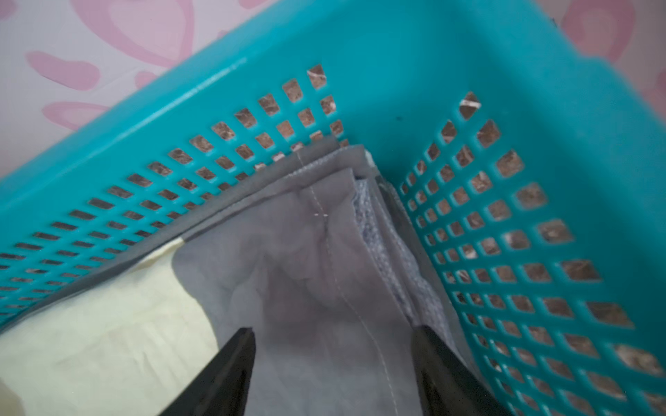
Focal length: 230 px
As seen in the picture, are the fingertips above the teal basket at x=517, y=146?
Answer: No.
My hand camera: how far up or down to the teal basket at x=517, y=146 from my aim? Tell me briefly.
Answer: A correction of 7.3cm up.
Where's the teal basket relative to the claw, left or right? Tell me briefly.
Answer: Right!
